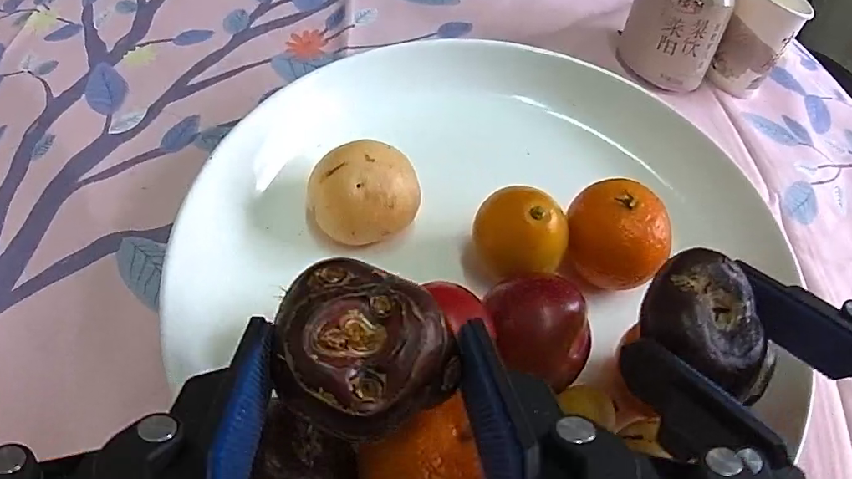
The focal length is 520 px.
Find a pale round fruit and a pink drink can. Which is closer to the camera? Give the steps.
Pale round fruit: pixel (363, 192), depth ≈ 18.6 cm
Pink drink can: pixel (677, 17), depth ≈ 25.3 cm
Depths: 18.6 < 25.3
Closer to the camera: pale round fruit
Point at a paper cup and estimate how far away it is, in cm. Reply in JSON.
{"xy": [761, 27], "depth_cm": 24.4}
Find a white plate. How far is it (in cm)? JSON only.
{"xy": [505, 90], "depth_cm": 25.2}
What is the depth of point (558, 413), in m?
0.084
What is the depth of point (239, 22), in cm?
32.2
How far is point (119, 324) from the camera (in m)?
0.184
